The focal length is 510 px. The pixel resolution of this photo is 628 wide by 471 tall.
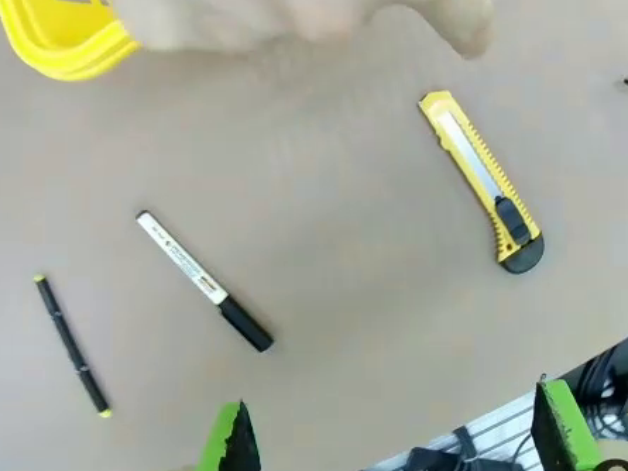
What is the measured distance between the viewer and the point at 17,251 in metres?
0.382

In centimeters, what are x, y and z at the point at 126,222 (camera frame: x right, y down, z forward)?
(-14.3, -1.1, 37.1)

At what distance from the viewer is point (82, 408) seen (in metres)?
0.412

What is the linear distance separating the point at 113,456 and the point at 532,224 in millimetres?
414

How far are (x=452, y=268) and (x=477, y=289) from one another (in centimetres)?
2.6

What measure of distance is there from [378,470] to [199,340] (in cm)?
31.9

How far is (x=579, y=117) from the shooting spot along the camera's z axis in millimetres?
331

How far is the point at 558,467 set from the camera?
0.325 ft

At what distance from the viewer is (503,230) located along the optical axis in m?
0.345

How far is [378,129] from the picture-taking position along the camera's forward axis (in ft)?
1.130

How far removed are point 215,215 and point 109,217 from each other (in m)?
0.085

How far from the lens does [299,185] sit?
1.169 ft

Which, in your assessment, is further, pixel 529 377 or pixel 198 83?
pixel 529 377

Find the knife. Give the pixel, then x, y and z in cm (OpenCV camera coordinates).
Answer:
(483, 179), at (11.8, -4.0, 34.3)

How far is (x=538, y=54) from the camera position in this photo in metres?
0.324

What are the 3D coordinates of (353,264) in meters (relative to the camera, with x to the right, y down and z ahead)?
(0.028, 0.021, 0.367)

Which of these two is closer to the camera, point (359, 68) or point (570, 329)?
point (359, 68)

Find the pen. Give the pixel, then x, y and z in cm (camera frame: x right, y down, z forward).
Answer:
[71, 346], at (-20.7, 9.2, 39.3)
